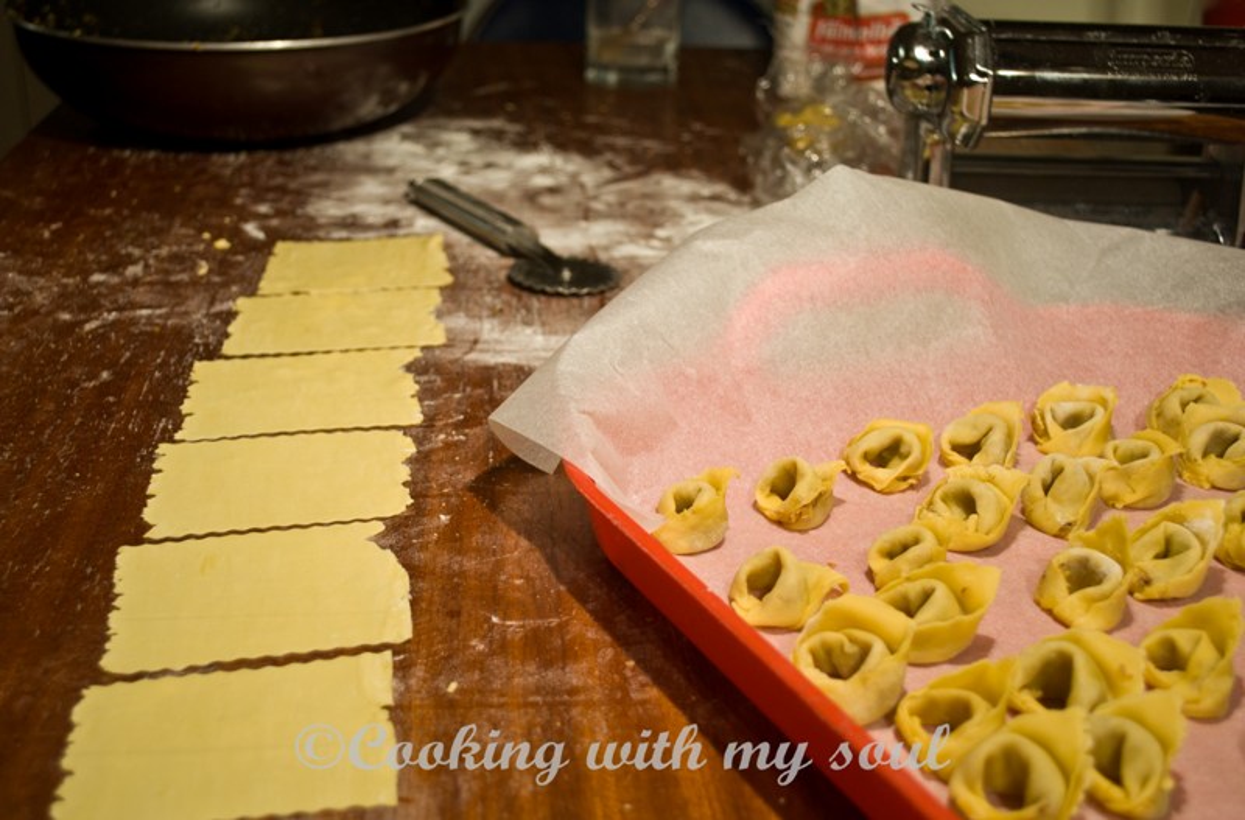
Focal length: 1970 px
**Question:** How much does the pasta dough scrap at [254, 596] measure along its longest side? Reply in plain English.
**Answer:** Roughly 8.7 cm.

